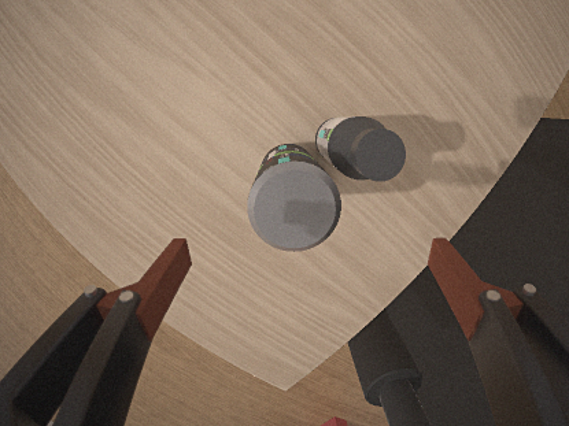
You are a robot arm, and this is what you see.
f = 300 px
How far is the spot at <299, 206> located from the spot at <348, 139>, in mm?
53 mm.
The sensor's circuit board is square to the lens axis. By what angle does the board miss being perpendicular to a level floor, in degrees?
73°.
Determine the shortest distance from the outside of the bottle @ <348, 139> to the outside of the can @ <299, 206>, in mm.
8 mm.
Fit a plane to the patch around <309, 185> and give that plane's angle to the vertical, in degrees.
90°.
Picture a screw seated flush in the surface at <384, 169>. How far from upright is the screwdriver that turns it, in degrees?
0°.
